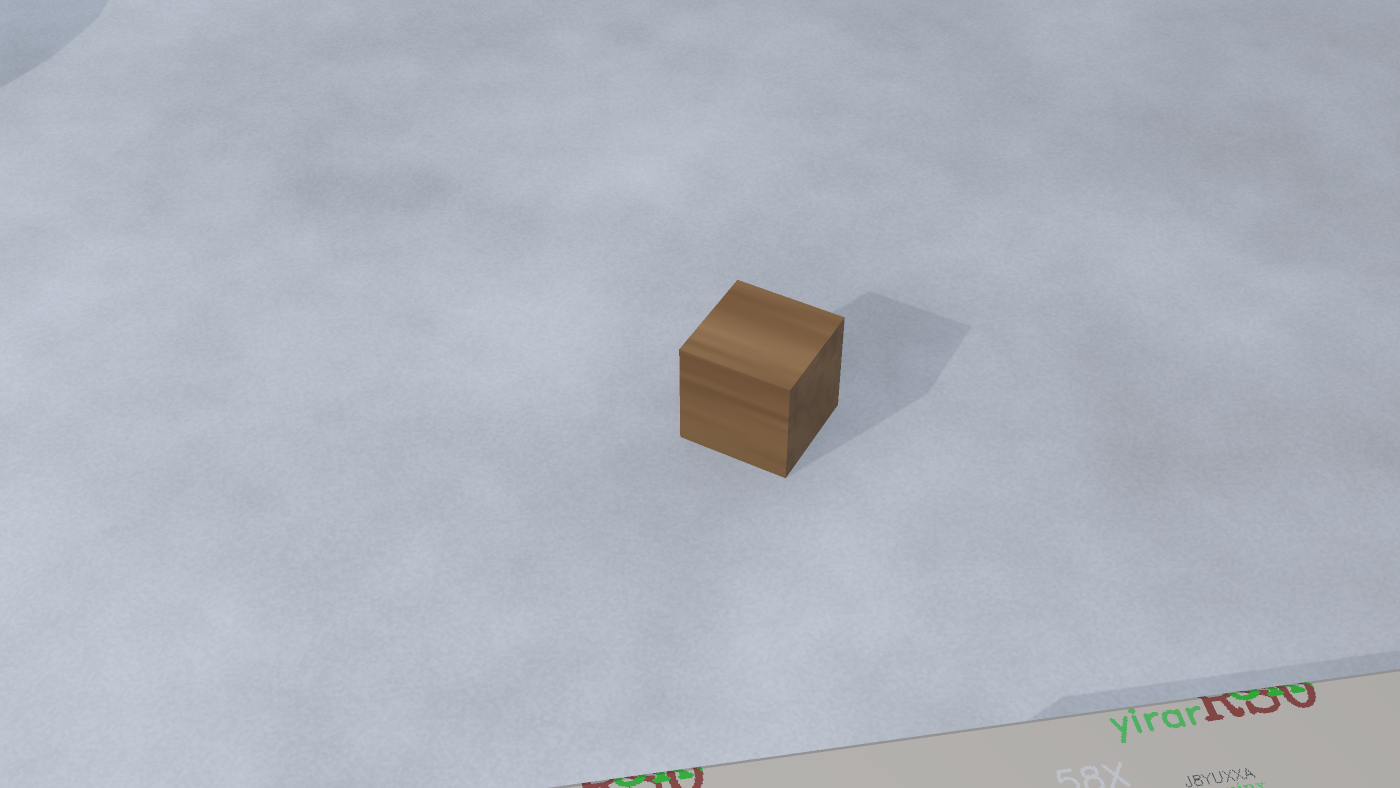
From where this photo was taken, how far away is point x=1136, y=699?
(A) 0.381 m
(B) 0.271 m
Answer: (B)
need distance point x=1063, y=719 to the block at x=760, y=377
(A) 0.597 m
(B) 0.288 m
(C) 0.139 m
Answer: (C)
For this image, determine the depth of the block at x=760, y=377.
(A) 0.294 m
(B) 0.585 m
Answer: (A)
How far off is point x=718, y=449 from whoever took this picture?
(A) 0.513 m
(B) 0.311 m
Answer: (B)
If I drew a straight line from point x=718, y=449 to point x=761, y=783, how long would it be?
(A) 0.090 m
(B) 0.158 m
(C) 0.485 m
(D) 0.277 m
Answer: (B)
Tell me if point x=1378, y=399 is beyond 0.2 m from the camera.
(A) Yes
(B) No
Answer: (A)
